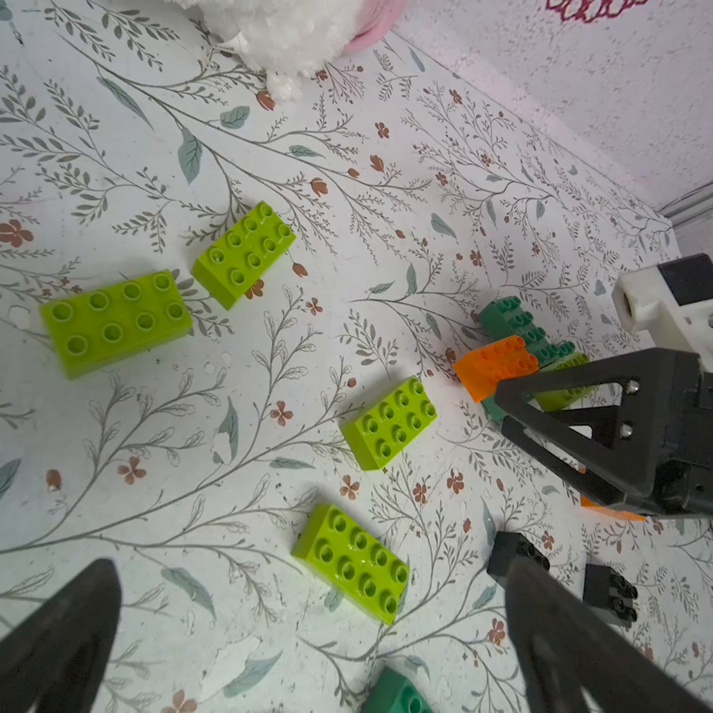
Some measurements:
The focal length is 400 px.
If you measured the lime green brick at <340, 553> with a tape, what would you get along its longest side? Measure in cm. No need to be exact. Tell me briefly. At its longest, the lime green brick at <340, 553> measures roughly 7 centimetres.
